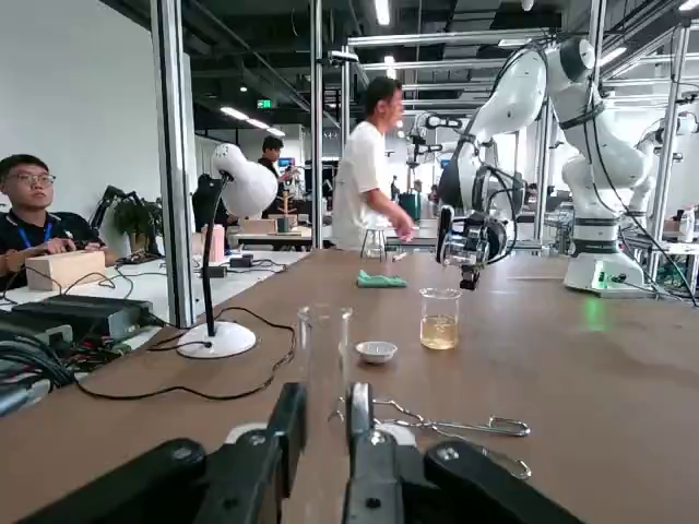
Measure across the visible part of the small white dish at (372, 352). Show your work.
Real size ≈ 5.8 cm
Opposite edges: (358, 353), (394, 353)
Size in pixels = 394 - 358 = 36 px
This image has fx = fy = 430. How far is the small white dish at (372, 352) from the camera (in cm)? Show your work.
Distance from the camera = focal length · real size / size in pixels = 430 · 5.8 / 36 = 69.3 cm
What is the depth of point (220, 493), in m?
0.081
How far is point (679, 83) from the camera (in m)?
2.376
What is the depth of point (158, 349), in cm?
74.7
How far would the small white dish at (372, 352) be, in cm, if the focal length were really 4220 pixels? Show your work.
Distance from the camera = focal length · real size / size in pixels = 4220 · 5.8 / 36 = 679.9 cm
